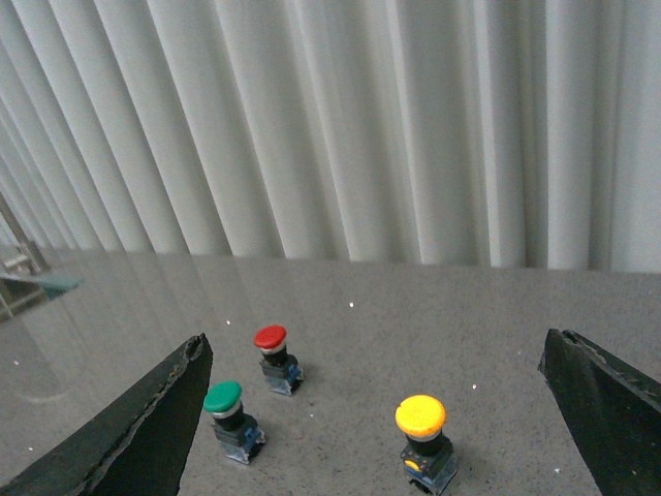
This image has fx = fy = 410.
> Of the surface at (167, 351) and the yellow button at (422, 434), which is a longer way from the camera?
surface at (167, 351)
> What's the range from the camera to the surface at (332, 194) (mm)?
782
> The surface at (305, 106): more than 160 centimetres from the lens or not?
No.
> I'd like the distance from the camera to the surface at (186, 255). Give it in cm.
104
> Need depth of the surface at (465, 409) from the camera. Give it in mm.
407
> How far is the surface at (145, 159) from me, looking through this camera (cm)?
92
